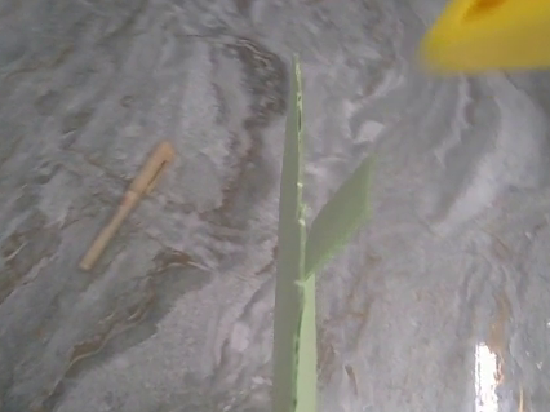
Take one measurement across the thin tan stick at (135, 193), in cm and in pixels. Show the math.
True span ≈ 14.1 cm
Endpoints: (82, 269), (170, 143)
Span in pixels = √((170 − 82)² + (269 − 143)²) = 154 px
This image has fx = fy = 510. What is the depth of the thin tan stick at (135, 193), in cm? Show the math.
Distance = focal length × true span / span in pixels = 510 × 14.1 / 154 = 46.7 cm
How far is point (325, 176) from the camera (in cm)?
46.0
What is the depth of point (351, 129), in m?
0.481
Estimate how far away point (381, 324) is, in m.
0.408
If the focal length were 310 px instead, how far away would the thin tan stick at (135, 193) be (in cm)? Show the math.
Distance = focal length × true span / span in pixels = 310 × 14.1 / 154 = 28.4 cm
